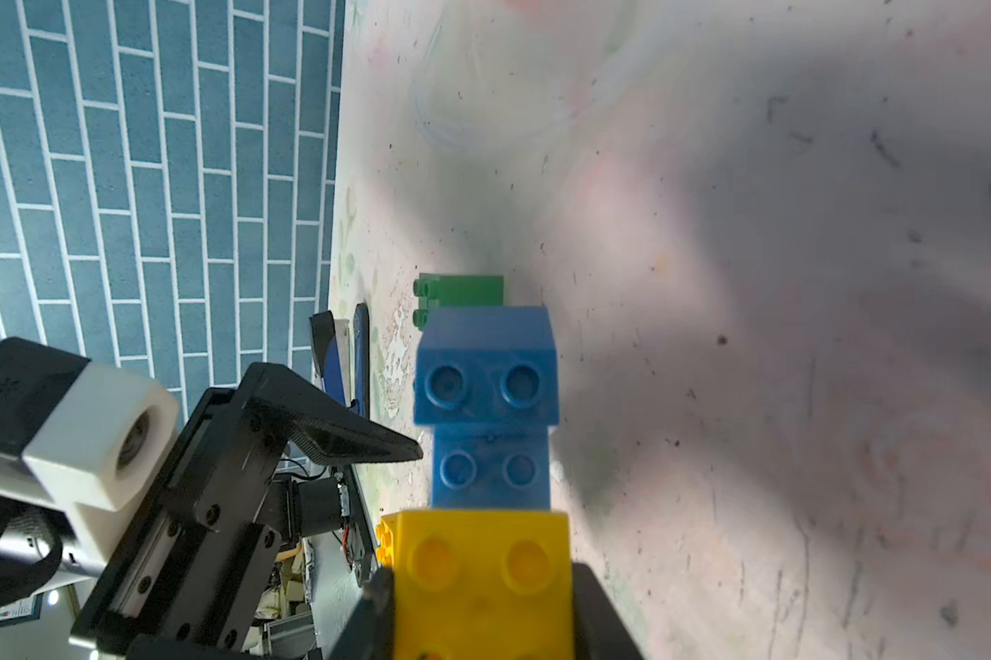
- Tell me how far the end effector's fingertips are from the yellow brick at x=482, y=608. Measure in m. Digits only.
= 0.017
